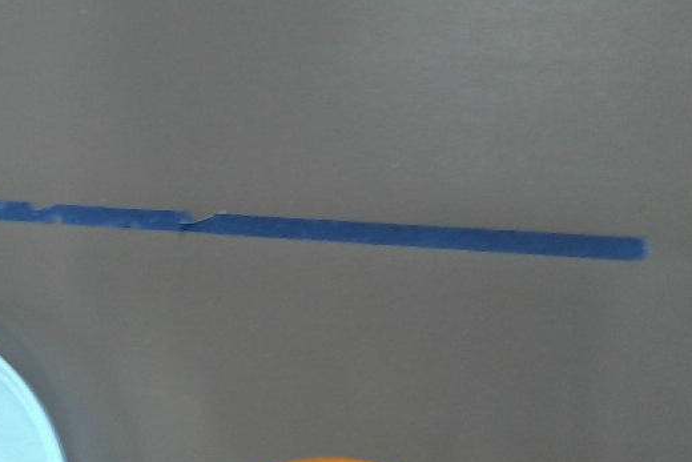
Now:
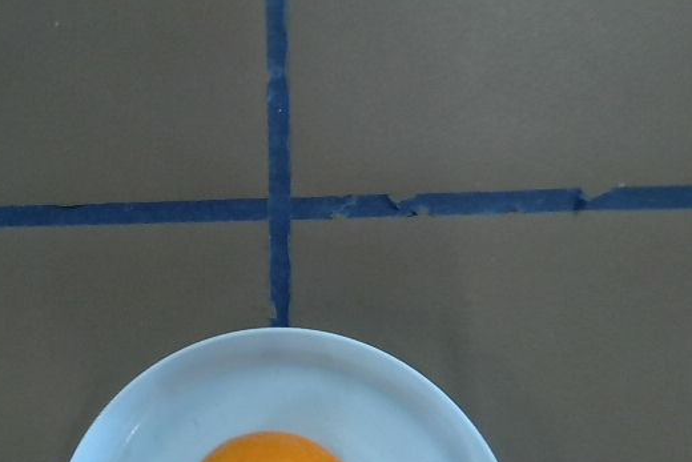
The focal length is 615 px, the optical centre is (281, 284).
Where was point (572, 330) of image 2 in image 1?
[166, 335]
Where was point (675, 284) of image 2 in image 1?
[255, 302]
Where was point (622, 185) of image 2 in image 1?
[223, 212]
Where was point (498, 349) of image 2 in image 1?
[103, 346]
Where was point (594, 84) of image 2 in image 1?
[212, 121]
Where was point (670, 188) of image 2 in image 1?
[262, 218]
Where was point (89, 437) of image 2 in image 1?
out of view
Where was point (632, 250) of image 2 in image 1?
[224, 270]
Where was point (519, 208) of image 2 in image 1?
[136, 224]
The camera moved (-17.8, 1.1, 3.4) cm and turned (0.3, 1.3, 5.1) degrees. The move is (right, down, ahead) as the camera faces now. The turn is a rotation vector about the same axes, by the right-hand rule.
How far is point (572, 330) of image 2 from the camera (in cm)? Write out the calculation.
In image 1: (166, 335)
Lens distortion: small
Without the rotation = (166, 335) rotated by (-0.3, -1.3, -5.1) degrees = (157, 349)
Parallax in x = 157 - 572 = -415 px
Pixels from centre = 157 - 281 = -124 px
Depth = (focal length * move right - pixels from centre * move ahead) / parallax = (615 * (-17.8) - (-124) * 3.4) / (-415) = (-10947 - (-421.6)) / (-415) = -10525.4 / (-415) = 25.4 cm
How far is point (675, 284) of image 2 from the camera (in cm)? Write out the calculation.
In image 1: (255, 302)
Lens distortion: small
Without the rotation = (255, 302) rotated by (-0.3, -1.3, -5.1) degrees = (243, 308)
Parallax in x = 243 - 675 = -432 px
Pixels from centre = 243 - 281 = -38 px
Depth = (focal length * move right - pixels from centre * move ahead) / parallax = (615 * (-17.8) - (-38) * 3.4) / (-432) = (-10947 - (-129.2)) / (-432) = -10817.8 / (-432) = 25.0 cm
